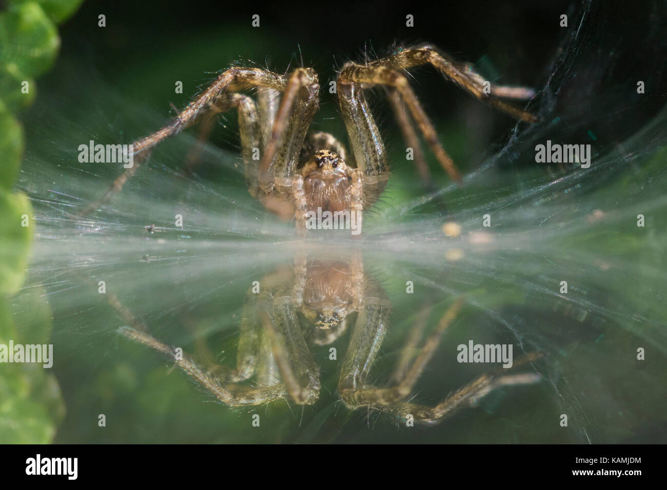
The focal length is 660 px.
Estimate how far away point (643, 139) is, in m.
0.044
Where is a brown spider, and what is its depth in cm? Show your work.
Location: (320, 155)
Opposite edges: (83, 212), (533, 92)
Span in pixels = √((533 − 83)² + (212 − 92)²) = 466 px
True span ≈ 3.0 cm
Depth = focal length × true span ÷ span in pixels = 660 × 3.0 ÷ 466 = 4.2 cm
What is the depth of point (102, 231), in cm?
4.5
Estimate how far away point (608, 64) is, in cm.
4.4
